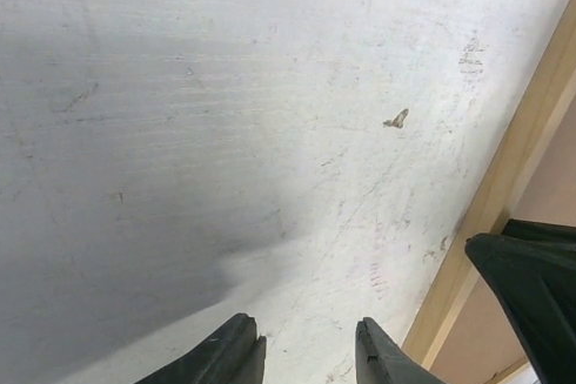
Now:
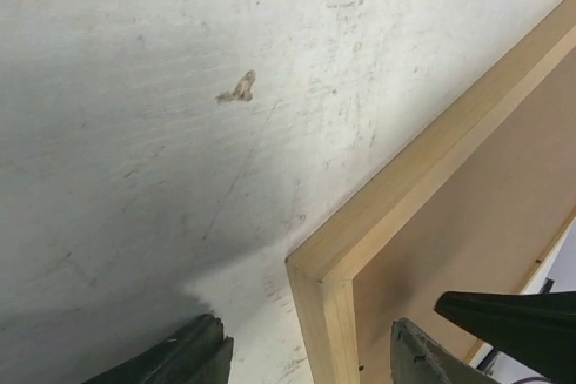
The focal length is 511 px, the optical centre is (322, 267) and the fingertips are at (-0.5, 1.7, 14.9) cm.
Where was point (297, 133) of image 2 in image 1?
[421, 157]
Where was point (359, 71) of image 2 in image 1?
[469, 119]
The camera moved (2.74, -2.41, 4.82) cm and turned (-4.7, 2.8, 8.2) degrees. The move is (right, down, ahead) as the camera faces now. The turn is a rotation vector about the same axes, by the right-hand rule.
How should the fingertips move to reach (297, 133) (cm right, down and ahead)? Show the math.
Match in image 1: (421, 157)
Lens distortion: small
Corrected for the turn = (421, 157) rotated by (4.7, -2.8, -8.2) degrees = (377, 102)
Disparity in x = 377 - 297 = 80 px
Pixels from centre = 377 - 322 = 55 px
Depth = (focal length * move right - pixels from centre * move ahead) / disparity = (511 * 2.74 - 55 * 4.82) / 80 = (1400.14 - 265.1) / 80 = 1135.04 / 80 = 14.2 cm
Right of the camera = (x - centre x) * depth / focal length = (297 - 322) * 14.2 / 511 = -0.7 cm
Down from the camera = (y - centre y) * depth / focal length = (133 - 267) * 14.2 / 511 = -3.7 cm
From the fingertips = (right, down, depth) - fingertips = (-0.7, -3.7, 14.2) - (-0.5, 1.7, 14.9) = (-0.2, -5.4, -0.7) cm
Between the fingers? no
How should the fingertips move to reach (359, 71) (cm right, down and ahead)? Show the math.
Match in image 1: (469, 119)
Lens distortion: small
Corrected for the turn = (469, 119) rotated by (4.7, -2.8, -8.2) degrees = (420, 56)
Disparity in x = 420 - 359 = 61 px
Pixels from centre = 420 - 322 = 98 px
Depth = (focal length * move right - pixels from centre * move ahead) / disparity = (511 * 2.74 - 98 * 4.82) / 61 = (1400.14 - 472.36) / 61 = 927.78 / 61 = 15.2 cm
Right of the camera = (x - centre x) * depth / focal length = (359 - 322) * 15.2 / 511 = 1.1 cm
Down from the camera = (y - centre y) * depth / focal length = (71 - 267) * 15.2 / 511 = -5.8 cm
From the fingertips = (right, down, depth) - fingertips = (1.1, -5.8, 15.2) - (-0.5, 1.7, 14.9) = (1.6, -7.5, 0.3) cm
Between the fingers? no
